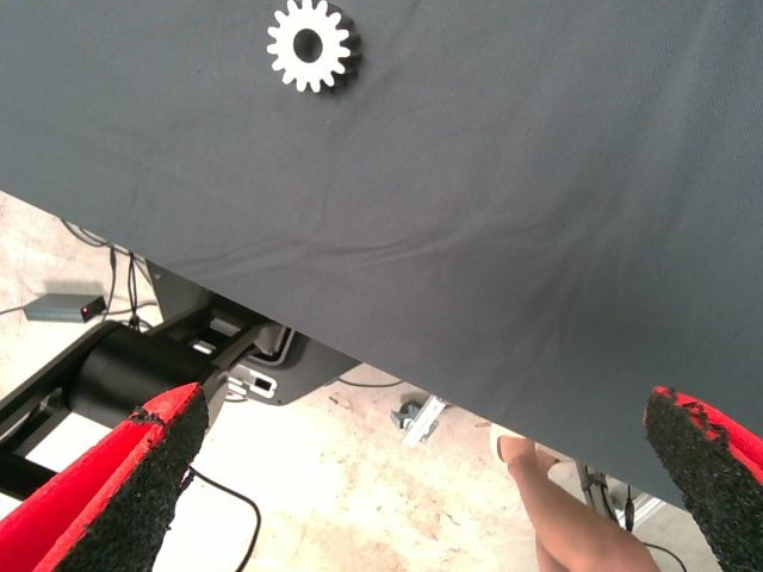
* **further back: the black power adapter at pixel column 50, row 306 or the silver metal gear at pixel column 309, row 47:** the black power adapter
